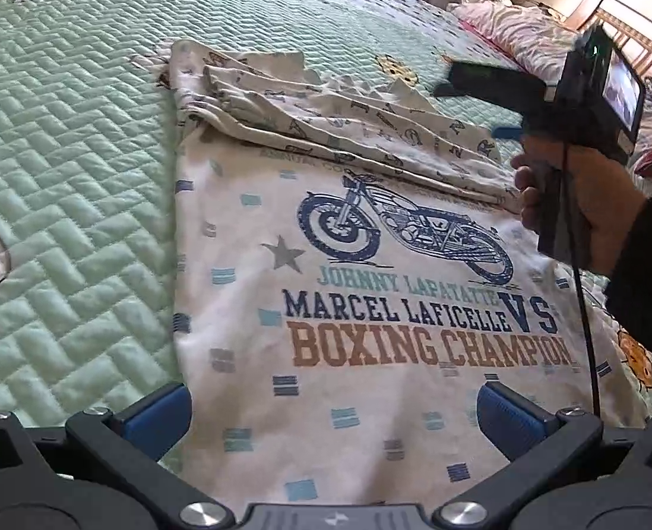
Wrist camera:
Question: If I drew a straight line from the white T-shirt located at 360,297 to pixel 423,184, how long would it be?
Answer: 159mm

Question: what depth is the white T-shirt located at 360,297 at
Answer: 248mm

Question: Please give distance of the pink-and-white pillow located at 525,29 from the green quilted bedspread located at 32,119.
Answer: 1545mm

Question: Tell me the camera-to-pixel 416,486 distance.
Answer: 181mm

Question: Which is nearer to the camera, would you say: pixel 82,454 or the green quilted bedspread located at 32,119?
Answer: pixel 82,454

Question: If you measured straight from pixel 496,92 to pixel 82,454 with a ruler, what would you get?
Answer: 362mm

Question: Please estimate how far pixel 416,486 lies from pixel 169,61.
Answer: 361mm

